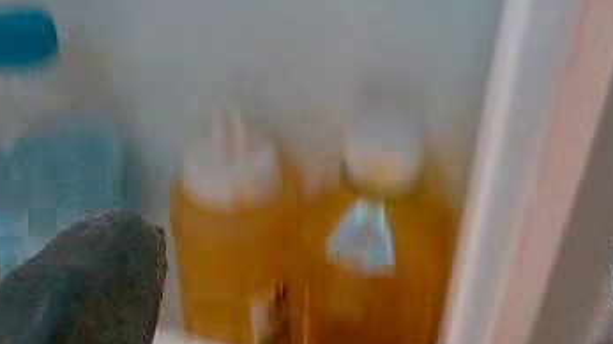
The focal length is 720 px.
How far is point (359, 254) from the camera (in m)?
0.268
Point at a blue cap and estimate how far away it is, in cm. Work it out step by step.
Pixel: (15, 39)
Edge pixels: (12, 6), (17, 71)
Size in pixels = √((17 - 12)² + (71 - 6)²) = 65 px
Real size ≈ 2.5 cm
Depth = focal length · real size / size in pixels = 720 · 2.5 / 65 = 27.7 cm
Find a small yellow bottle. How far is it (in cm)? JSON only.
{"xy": [235, 200], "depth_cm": 28.2}
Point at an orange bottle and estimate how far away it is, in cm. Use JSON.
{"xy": [380, 230], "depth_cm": 26.5}
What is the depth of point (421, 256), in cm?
26.6
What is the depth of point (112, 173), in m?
0.320
